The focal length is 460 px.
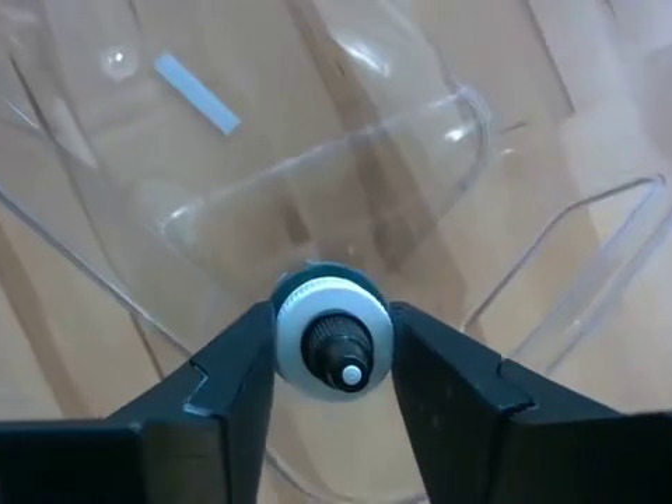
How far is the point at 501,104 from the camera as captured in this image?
0.225 meters

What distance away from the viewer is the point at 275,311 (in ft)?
0.329

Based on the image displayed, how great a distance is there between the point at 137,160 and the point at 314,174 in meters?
0.078

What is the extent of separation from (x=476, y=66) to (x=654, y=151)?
0.103m

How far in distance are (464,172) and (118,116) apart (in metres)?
0.160

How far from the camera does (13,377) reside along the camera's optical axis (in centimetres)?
18.4

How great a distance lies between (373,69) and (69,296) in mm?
170

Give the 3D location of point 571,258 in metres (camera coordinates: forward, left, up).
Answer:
(0.234, -0.116, -0.003)

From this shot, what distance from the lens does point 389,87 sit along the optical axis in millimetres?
214

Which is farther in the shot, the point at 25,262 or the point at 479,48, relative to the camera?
the point at 479,48

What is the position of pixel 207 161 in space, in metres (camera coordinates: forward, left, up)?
(0.198, 0.057, 0.040)

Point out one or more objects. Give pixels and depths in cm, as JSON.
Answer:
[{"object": "tray", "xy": [314, 182], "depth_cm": 20.8}]

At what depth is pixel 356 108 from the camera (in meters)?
0.211

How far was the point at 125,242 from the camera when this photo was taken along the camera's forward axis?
0.192 m

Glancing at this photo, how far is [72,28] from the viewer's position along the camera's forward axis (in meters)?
0.185

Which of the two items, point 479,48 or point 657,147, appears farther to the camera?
point 657,147

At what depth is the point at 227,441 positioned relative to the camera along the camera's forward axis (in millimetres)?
59

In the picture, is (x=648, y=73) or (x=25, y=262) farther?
(x=648, y=73)
